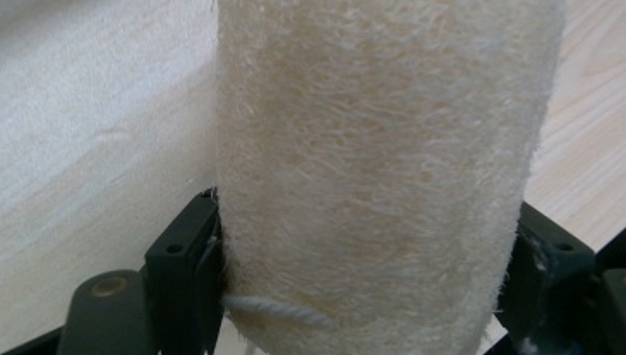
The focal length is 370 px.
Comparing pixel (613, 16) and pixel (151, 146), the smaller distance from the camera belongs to pixel (151, 146).
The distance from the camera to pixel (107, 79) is 10cm.
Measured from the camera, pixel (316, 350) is 6cm away.
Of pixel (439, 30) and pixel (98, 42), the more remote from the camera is pixel (98, 42).
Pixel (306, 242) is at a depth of 6cm.
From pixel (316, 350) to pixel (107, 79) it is 8cm.
